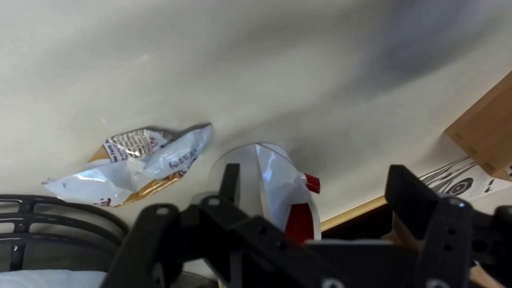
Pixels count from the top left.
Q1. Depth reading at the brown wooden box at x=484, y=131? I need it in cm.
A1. 27.3 cm

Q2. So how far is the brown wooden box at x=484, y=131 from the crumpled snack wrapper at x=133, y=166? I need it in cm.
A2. 30.1 cm

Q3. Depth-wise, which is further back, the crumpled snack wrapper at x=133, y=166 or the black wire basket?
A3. the black wire basket

